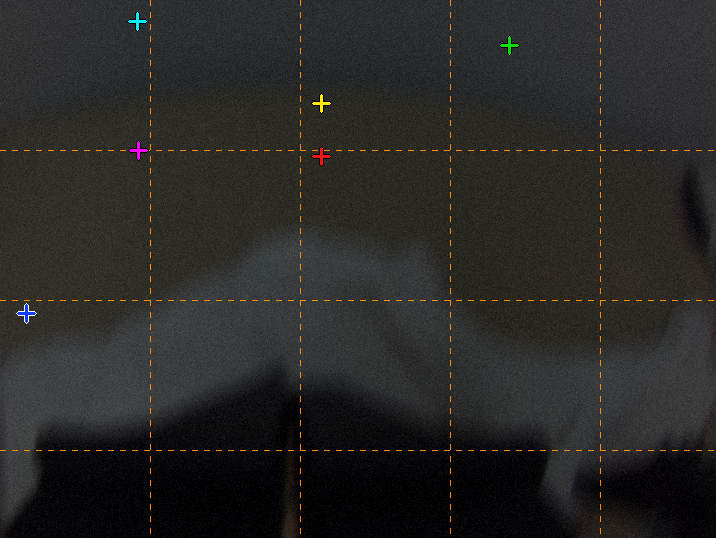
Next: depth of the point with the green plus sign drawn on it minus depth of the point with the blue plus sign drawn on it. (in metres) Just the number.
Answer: 0.159
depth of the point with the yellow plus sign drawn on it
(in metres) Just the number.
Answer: 0.354
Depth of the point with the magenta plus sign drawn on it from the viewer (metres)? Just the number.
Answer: 0.290
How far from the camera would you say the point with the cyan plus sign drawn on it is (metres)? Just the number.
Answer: 0.255
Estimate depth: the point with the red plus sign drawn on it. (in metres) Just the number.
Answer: 0.319
